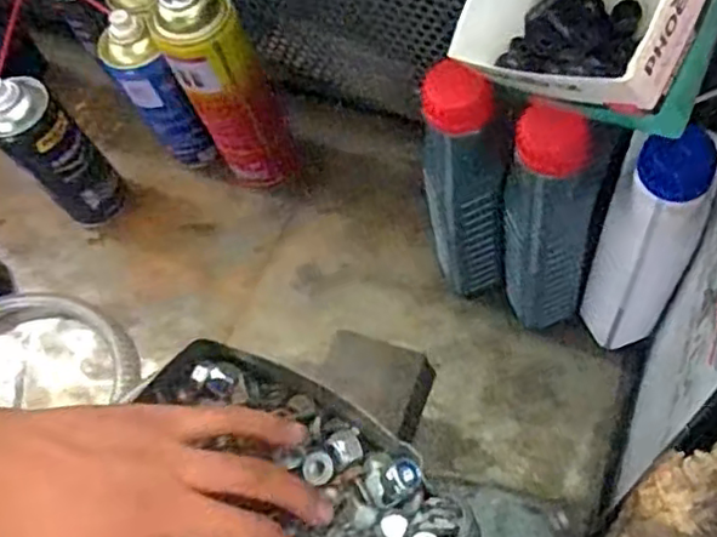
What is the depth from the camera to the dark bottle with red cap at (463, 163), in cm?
58.1
